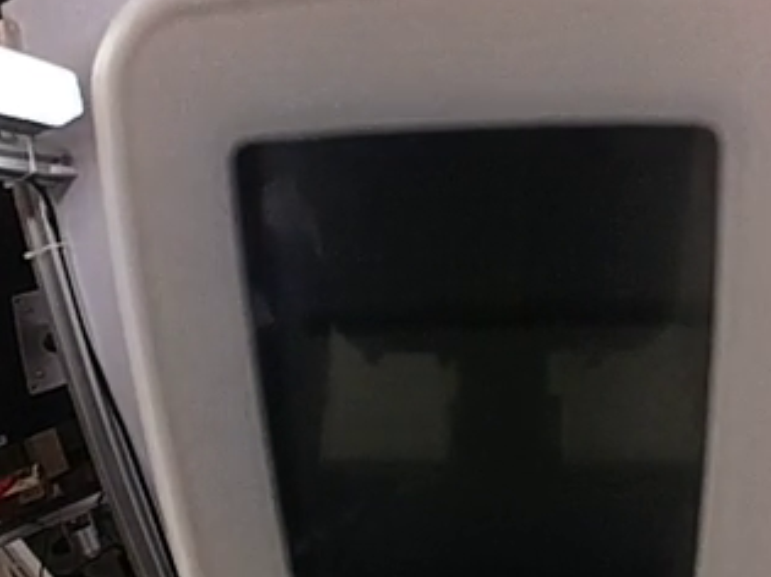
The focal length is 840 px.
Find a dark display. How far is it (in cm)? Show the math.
Location: (483, 304)
Endpoints: (270, 452), (703, 440)
Apparent size = √((703 - 270)² + (452 - 440)²) = 433 px
Actual size ≈ 2.4 cm
Distance = focal length · actual size / apparent size = 840 · 2.4 / 433 = 4.7 cm
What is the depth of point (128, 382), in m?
0.75
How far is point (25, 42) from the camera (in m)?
0.69
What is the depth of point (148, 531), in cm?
75.2
